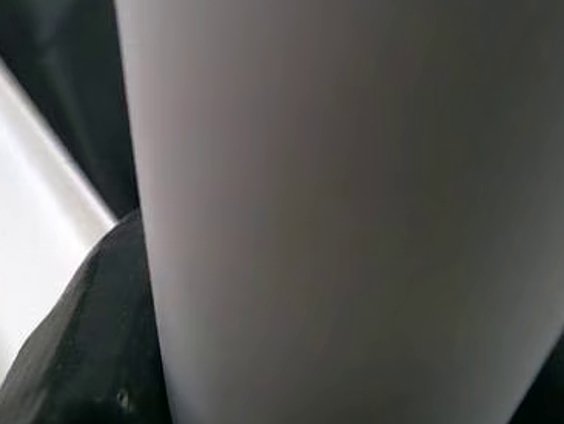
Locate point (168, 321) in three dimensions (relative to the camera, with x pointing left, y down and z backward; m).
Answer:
(0.011, 0.010, -0.060)

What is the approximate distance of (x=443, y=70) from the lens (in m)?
0.043

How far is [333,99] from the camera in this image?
45mm

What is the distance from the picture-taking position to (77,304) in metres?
0.065

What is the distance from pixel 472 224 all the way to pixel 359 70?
17 millimetres

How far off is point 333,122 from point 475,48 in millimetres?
11

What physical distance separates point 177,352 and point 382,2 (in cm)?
3.7

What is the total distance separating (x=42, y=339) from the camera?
2.48 inches

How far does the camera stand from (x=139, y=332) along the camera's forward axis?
0.061 m

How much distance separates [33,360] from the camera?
0.201ft

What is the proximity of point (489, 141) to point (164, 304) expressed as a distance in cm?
3.2

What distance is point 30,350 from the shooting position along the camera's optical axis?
63 millimetres

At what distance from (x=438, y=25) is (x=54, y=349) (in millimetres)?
46

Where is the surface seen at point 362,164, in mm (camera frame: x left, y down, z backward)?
(-6, -4, -48)

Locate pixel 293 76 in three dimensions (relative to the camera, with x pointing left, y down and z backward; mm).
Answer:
(-1, -10, -44)

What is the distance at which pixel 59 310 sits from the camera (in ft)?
0.216

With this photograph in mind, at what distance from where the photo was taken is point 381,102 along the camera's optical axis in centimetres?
4.5
